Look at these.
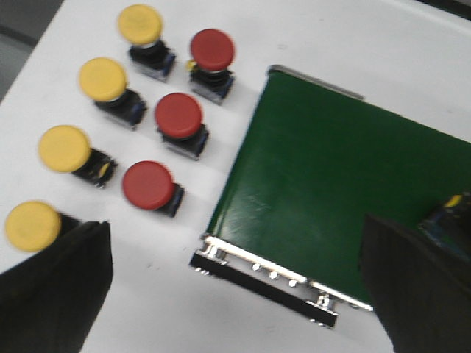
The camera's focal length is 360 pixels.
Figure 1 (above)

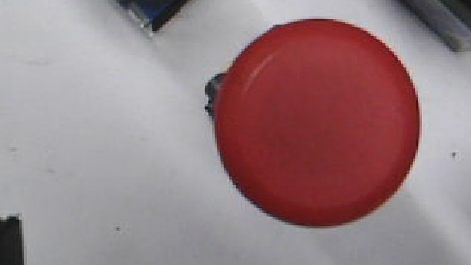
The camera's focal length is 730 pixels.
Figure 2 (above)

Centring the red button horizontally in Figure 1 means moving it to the right.
